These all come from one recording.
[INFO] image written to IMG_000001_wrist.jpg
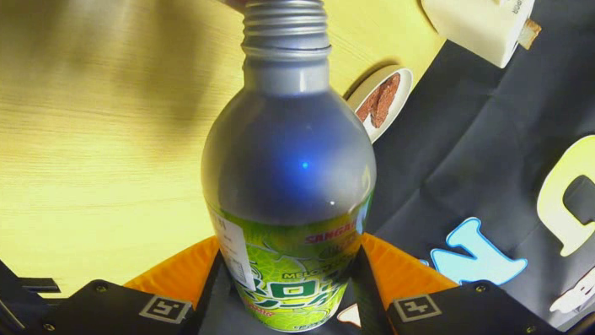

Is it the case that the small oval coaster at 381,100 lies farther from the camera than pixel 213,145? yes
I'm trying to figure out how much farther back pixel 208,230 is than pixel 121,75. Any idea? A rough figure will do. approx. 29 centimetres
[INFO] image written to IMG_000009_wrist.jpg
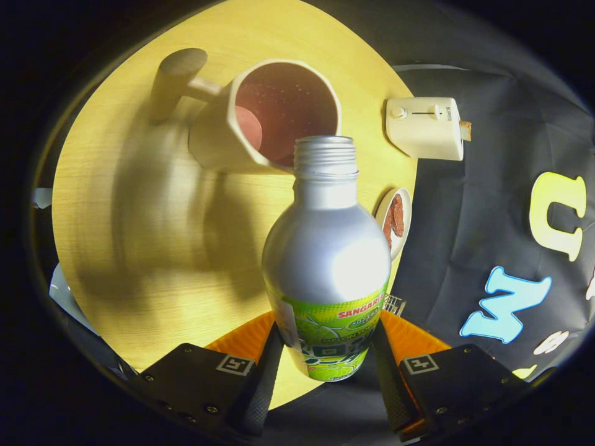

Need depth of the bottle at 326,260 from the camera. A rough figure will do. approx. 7 centimetres
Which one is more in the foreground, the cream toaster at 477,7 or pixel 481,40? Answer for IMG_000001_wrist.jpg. the cream toaster at 477,7
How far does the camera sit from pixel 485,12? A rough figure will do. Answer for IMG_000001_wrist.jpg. approx. 25 centimetres
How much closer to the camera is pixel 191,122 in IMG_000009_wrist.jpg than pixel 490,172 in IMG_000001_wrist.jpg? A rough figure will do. 38 centimetres
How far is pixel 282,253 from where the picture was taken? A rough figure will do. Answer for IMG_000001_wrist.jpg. approx. 9 centimetres
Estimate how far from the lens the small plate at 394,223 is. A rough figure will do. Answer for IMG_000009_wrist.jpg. approx. 45 centimetres
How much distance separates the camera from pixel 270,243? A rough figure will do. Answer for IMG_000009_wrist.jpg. approx. 9 centimetres
